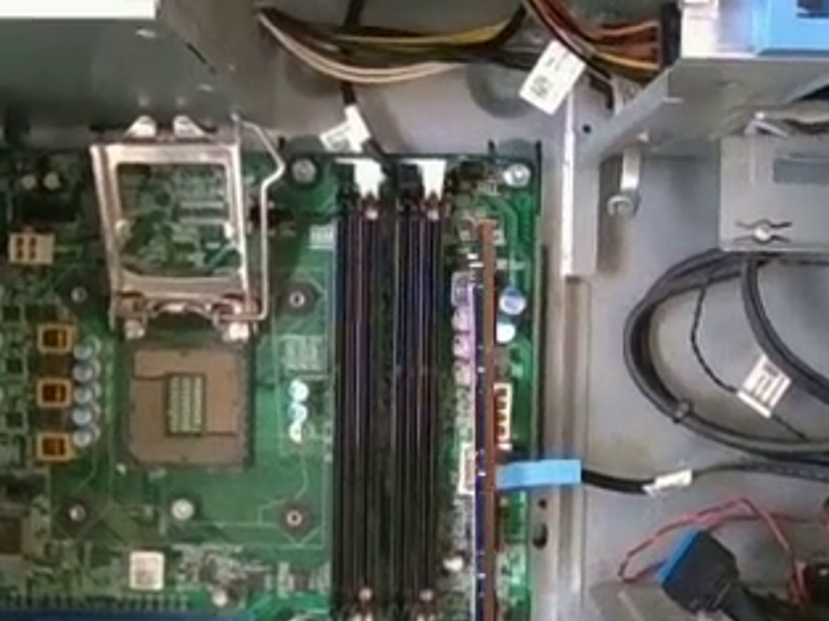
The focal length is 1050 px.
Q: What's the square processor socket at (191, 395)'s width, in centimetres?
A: 4.1 cm
